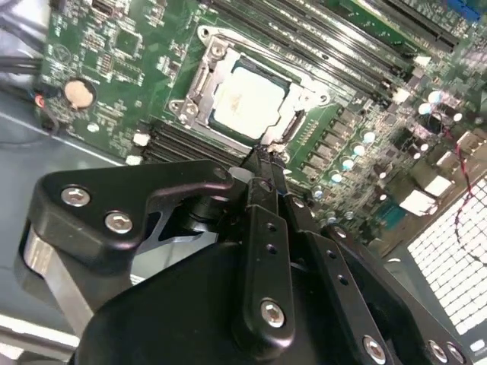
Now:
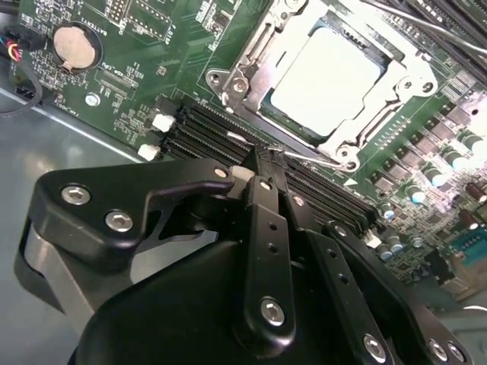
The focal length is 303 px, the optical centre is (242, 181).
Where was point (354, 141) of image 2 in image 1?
[280, 140]
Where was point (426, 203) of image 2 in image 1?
[347, 183]
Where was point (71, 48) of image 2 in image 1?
[76, 94]
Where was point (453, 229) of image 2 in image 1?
[374, 202]
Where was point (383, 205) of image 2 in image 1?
[314, 187]
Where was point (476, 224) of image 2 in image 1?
[385, 195]
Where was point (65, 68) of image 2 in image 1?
[73, 108]
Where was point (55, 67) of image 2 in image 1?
[66, 108]
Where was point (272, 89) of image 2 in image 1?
[214, 109]
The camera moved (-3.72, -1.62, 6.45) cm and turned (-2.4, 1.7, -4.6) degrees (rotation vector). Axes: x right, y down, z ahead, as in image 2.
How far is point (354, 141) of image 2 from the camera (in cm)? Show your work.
In image 1: (280, 140)
Lens distortion: small
With the camera's turn undone = (280, 140) rotated by (2.4, -1.7, 4.6) degrees = (275, 130)
Disparity in x = 275 - 354 = -79 px
Pixels from centre = 275 - 242 = 33 px
Depth = (focal length * move right - pixels from centre * move ahead) / disparity = (303 * (-3.72) - 33 * 6.45) / (-79) = (-1127.16 - 212.85) / (-79) = -1340.01 / (-79) = 17.0 cm
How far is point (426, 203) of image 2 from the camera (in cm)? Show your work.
In image 1: (347, 183)
Lens distortion: small
With the camera's turn undone = (347, 183) rotated by (2.4, -1.7, 4.6) degrees = (337, 178)
Disparity in x = 337 - 426 = -89 px
Pixels from centre = 337 - 242 = 95 px
Depth = (focal length * move right - pixels from centre * move ahead) / disparity = (303 * (-3.72) - 95 * 6.45) / (-89) = (-1127.16 - 612.75) / (-89) = -1739.91 / (-89) = 19.5 cm
